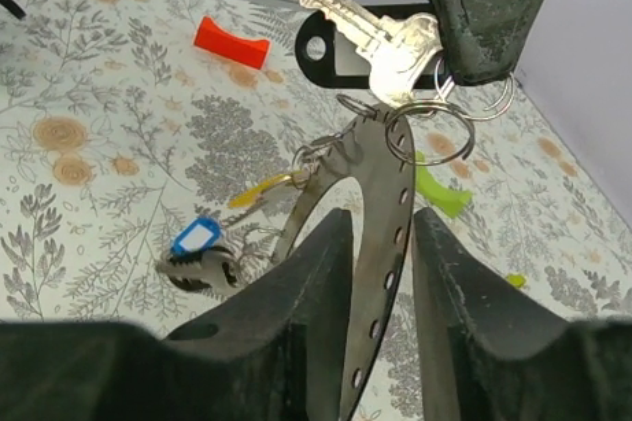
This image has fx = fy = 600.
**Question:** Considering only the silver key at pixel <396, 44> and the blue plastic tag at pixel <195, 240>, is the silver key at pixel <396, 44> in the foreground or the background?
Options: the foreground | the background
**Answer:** the foreground

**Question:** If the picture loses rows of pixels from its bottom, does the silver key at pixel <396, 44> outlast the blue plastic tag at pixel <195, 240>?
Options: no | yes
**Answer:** yes

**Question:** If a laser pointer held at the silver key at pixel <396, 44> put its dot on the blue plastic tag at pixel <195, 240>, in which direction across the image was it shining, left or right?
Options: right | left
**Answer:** left

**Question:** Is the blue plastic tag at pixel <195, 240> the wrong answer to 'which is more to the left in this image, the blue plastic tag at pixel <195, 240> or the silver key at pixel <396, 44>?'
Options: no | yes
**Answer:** no

